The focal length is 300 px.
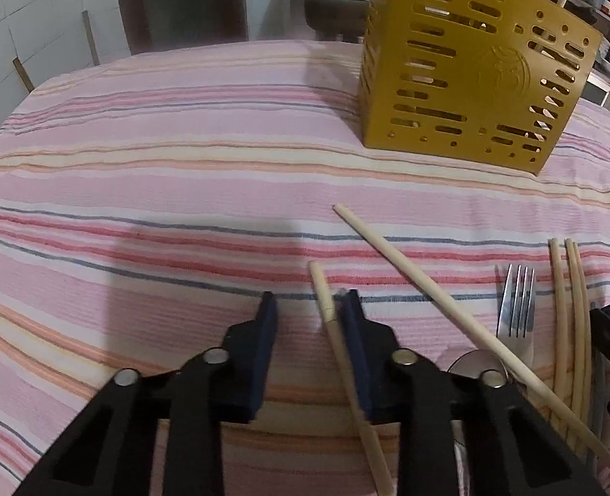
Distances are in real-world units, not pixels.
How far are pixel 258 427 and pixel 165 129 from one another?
0.638 feet

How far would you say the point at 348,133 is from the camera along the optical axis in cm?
18.7

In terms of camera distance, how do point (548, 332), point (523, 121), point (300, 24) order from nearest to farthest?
point (548, 332)
point (523, 121)
point (300, 24)

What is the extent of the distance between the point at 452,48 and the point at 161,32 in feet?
5.215

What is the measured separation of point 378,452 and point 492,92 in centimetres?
19.3

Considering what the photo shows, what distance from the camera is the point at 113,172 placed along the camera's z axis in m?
0.164

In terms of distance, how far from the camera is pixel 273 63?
0.798ft

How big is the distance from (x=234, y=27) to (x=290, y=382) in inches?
60.14

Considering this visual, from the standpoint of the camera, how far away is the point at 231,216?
0.485 feet

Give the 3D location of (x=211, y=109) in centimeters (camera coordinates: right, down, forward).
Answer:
(-7.1, -10.2, 20.0)

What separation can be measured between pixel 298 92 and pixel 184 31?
56.03 inches

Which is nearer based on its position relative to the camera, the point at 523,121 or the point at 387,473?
the point at 387,473

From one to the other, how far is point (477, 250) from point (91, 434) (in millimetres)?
171

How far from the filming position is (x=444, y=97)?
0.146 metres

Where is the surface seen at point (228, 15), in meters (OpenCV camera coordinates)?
(-0.366, -1.079, 1.059)

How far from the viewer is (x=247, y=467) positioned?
3.43 inches

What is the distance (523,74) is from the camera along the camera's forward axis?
12.0cm

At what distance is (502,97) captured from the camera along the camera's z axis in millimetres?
136

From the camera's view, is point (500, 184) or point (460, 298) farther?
point (500, 184)

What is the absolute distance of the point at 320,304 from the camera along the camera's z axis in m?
0.124

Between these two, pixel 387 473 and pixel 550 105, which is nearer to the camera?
pixel 387 473

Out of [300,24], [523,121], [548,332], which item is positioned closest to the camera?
[548,332]

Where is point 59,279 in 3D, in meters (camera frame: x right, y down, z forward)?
(-0.134, 0.020, 0.122)
